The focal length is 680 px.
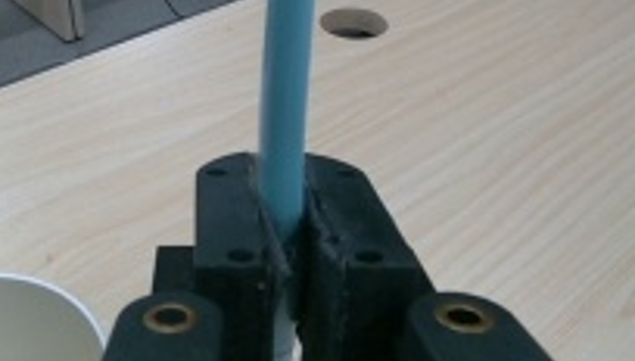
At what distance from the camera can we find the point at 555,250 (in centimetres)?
33.1

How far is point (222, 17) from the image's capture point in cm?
49.3

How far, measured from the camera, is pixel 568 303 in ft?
1.01

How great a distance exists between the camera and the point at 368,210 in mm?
93

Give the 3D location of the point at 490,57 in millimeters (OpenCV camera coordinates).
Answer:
(113, -83, 468)

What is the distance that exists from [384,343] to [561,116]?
1.207 ft

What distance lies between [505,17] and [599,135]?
5.77 inches

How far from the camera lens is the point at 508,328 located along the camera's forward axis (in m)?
0.07

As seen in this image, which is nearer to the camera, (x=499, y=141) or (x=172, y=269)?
(x=172, y=269)

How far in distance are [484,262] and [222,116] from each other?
0.17 metres

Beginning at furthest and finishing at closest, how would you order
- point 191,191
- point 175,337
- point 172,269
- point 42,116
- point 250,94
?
1. point 250,94
2. point 42,116
3. point 191,191
4. point 172,269
5. point 175,337

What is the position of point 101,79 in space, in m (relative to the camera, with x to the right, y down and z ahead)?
(-0.139, -0.065, 0.415)

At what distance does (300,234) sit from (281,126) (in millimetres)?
17

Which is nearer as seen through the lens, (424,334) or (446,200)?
(424,334)

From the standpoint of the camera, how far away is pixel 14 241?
0.990ft

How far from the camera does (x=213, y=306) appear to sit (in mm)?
72

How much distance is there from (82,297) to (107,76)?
18.5 cm

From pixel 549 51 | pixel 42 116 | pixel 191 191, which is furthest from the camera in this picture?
pixel 549 51

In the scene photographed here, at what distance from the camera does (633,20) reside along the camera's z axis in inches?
20.57

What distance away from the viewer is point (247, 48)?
1.501ft

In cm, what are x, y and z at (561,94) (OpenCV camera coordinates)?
(14.7, -5.3, 43.7)

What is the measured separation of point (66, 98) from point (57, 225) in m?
0.12

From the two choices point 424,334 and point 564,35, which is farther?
point 564,35
